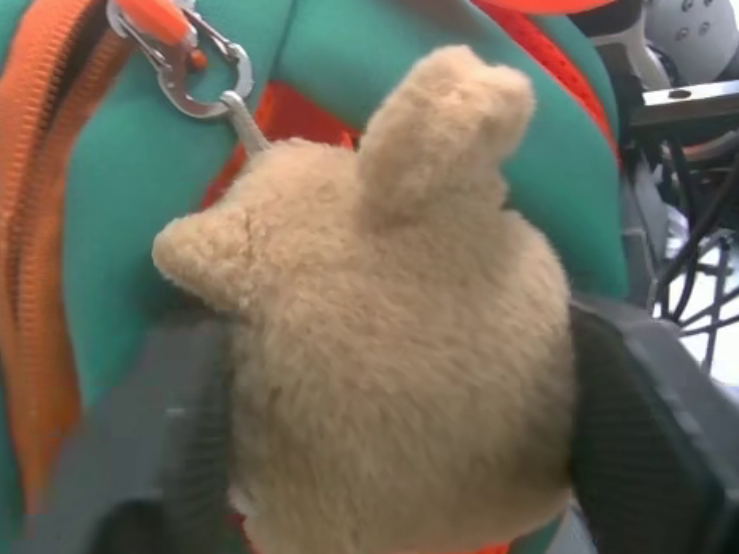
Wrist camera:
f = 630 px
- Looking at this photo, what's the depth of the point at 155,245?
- 8.7 cm
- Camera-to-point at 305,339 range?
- 8.0 cm
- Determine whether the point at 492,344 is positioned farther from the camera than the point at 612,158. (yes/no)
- no
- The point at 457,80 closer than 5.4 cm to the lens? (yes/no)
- no
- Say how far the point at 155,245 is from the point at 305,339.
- 2.6 cm
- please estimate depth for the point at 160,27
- 9.1 cm
